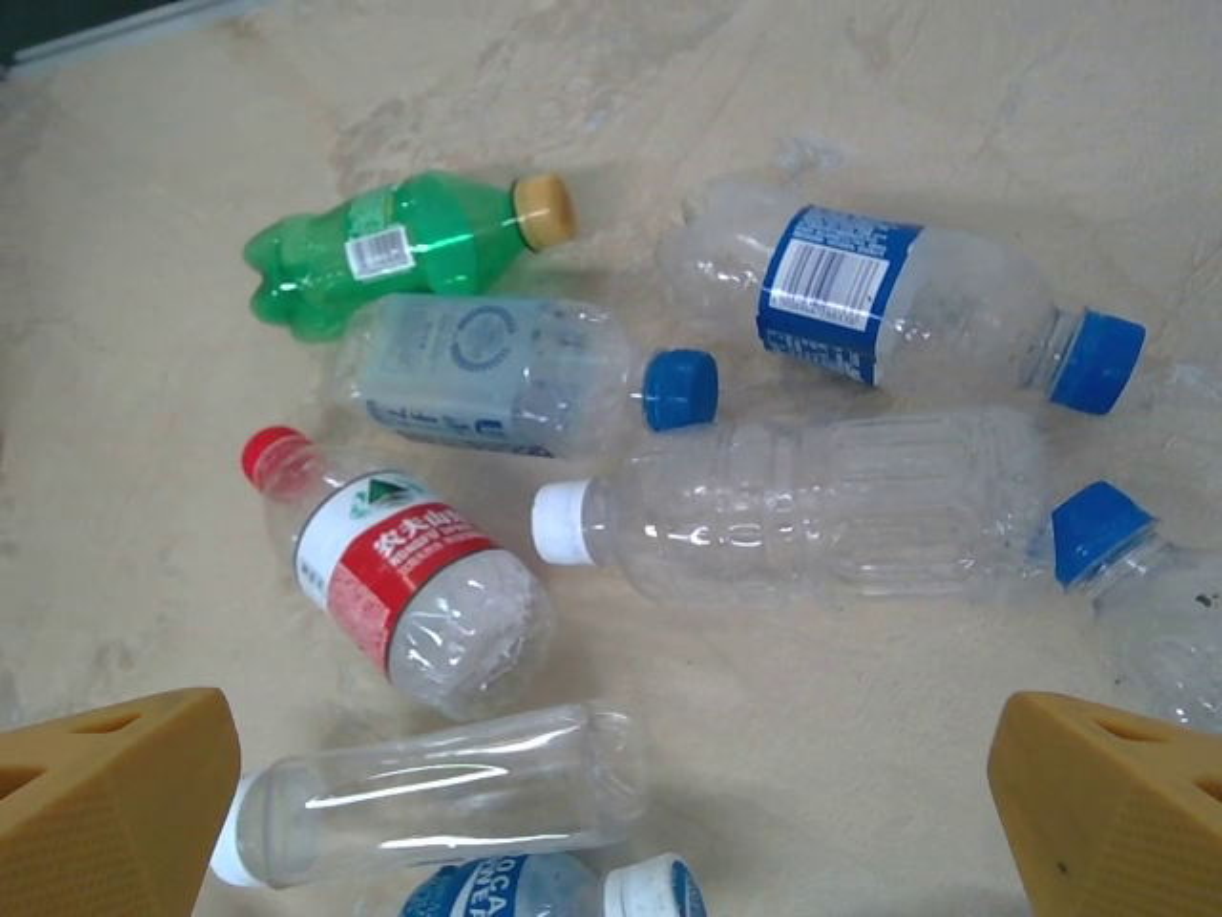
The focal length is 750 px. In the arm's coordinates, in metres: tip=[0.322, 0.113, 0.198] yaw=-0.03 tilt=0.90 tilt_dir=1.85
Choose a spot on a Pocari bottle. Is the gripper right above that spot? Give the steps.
Pocari bottle: at (930, 314)
Going straight down, the gripper lands at: (807, 741)
Gap right in the picture ≈ 0.056 m
Gap up in the picture ≈ 0.124 m
Picture right, in the arm's axes = (cos(yaw), sin(yaw)) = (cos(-0.03), sin(-0.03)) = (1.000, -0.030)
Picture up, in the arm's axes = (-sin(yaw), cos(yaw)) = (0.030, 1.000)
Move = gap right * picture right + gap up * picture up = 0.056 * (1.000, -0.030) + 0.124 * (0.030, 1.000) = (0.060, 0.122) m
Goal = tip + move = (0.322, 0.113) + (0.060, 0.122) = (0.382, 0.235) m
Length of the move = sqrt(0.060^2 + 0.122^2) = 0.136 m
Lined up (within 0.02 m)? 0.136 >= 0.02, so no
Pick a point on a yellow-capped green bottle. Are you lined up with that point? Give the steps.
Yellow-capped green bottle: at (440, 230)
Going straight down, the gripper lands at: (807, 741)
Gap right in the picture ≈ -0.129 m
Gap up in the picture ≈ 0.205 m
Picture right, in the arm's axes = (cos(yaw), sin(yaw)) = (cos(-0.03), sin(-0.03)) = (1.000, -0.030)
Picture up, in the arm's axes = (-sin(yaw), cos(yaw)) = (0.030, 1.000)
Move = gap right * picture right + gap up * picture up = -0.129 * (1.000, -0.030) + 0.205 * (0.030, 1.000) = (-0.123, 0.209) m
Goal = tip + move = (0.322, 0.113) + (-0.123, 0.209) = (0.199, 0.322) m
Length of the move = sqrt((-0.123)^2 + 0.209^2) = 0.243 m
Lined up (within 0.02 m)? 0.243 >= 0.02, so no
